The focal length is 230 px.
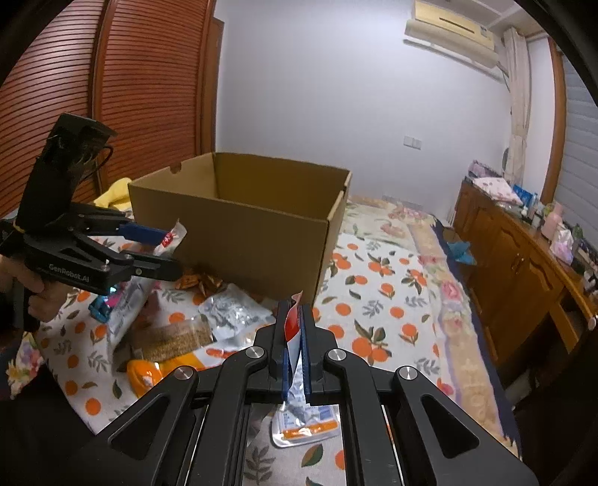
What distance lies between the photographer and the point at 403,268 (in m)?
0.36

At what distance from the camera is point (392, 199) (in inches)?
80.54

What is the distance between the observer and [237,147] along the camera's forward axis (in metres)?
2.21

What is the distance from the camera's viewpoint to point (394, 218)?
4.062 feet

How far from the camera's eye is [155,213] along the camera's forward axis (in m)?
0.28

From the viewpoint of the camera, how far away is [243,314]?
0.774 ft

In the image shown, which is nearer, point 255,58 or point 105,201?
point 105,201

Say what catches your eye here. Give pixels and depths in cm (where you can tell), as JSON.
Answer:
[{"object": "silver pack", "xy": [232, 309], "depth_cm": 23.6}, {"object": "orange pack", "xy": [150, 371], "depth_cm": 15.8}, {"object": "small pouch", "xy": [307, 425], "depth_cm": 15.4}, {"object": "grain bar pack", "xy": [176, 336], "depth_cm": 19.8}, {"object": "wooden cabinet", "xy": [522, 261]}, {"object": "orange-print bedspread", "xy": [373, 285], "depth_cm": 32.6}]

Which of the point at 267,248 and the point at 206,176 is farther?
the point at 206,176

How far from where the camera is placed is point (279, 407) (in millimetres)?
164

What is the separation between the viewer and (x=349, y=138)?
6.153ft

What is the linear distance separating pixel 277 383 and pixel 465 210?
2.21m

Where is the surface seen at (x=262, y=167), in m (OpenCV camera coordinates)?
(-0.063, -0.163, 0.446)

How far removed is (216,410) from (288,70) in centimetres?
232.2

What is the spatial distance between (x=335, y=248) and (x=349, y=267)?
0.05 meters

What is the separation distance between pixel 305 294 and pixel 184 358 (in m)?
0.15

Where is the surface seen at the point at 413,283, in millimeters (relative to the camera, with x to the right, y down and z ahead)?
(191, 57, 328)
